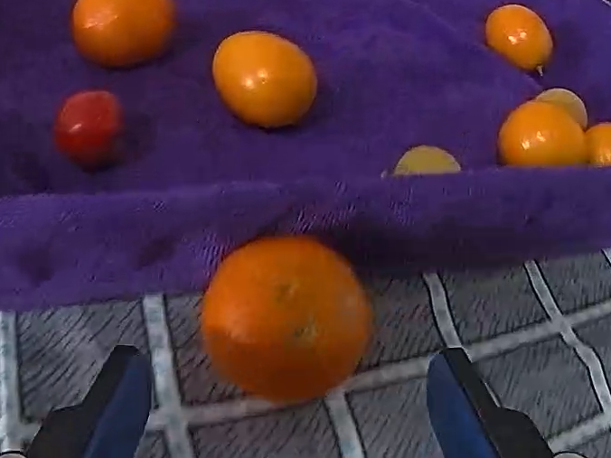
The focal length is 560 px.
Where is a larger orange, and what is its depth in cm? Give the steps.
Pixel: (287, 315)
Opposite edges: (212, 277), (359, 364)
Size in the image = sqrt((359 - 212)^2 + (364 - 277)^2) = 171 px
Physical size ≈ 4.0 cm
Distance from the camera = focal length * physical size / size in the image = 560 * 4.0 / 171 = 13.1 cm
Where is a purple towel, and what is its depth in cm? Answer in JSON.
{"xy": [11, 211], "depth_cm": 11.6}
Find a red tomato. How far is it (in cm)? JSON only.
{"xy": [86, 125], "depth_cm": 15.6}
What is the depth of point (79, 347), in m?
0.14
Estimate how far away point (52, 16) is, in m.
0.21
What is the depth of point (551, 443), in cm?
13.8
